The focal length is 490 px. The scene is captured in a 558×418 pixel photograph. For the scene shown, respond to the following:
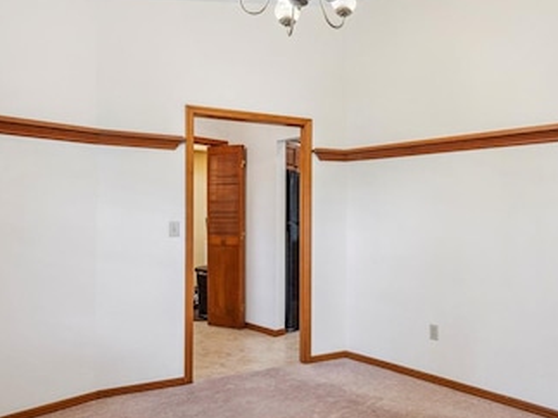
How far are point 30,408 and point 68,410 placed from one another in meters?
0.22

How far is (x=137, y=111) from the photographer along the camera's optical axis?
12.9ft

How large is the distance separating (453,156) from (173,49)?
7.61 feet

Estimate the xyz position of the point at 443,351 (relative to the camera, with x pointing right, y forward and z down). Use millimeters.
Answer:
(1294, 3618, 1116)

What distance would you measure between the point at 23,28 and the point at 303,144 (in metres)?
2.11

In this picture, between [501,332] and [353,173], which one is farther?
[353,173]

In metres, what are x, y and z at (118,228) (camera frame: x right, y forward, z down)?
(-1.13, 3.87, 0.15)

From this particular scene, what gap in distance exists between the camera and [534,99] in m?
3.03

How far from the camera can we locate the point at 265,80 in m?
4.22

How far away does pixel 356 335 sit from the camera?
4.39 meters

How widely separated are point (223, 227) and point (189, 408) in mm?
2623

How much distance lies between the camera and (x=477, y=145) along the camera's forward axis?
11.0 feet

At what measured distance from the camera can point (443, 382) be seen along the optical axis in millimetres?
3598

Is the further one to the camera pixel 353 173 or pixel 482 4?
pixel 353 173

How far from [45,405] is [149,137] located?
1973 millimetres

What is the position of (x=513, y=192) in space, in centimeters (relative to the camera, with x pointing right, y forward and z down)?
(162, 311, -12)

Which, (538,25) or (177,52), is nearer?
(538,25)

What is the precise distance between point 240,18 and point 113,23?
955 millimetres

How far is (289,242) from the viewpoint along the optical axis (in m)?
5.45

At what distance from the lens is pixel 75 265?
3753 millimetres

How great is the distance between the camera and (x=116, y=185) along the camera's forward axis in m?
3.86
